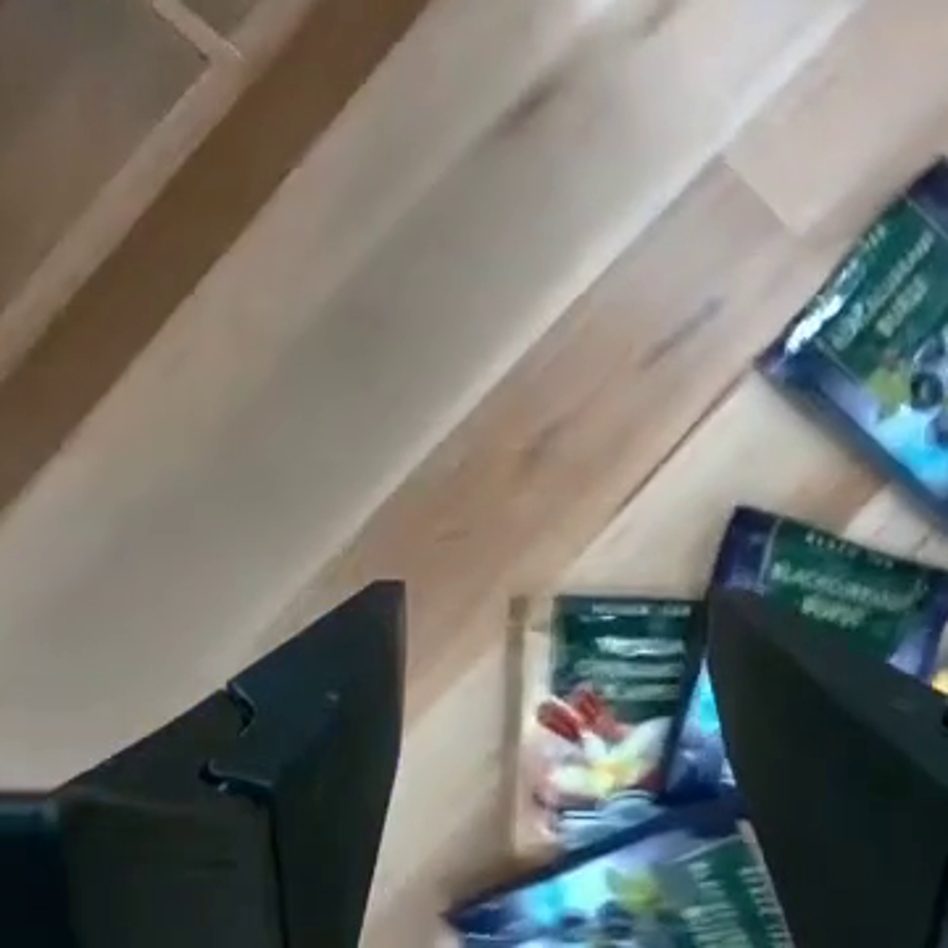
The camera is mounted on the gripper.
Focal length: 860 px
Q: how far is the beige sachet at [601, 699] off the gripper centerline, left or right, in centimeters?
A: Right 1.6 centimeters
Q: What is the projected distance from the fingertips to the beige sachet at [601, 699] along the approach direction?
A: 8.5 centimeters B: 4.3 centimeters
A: A
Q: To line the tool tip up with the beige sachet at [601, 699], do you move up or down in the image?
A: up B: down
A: B
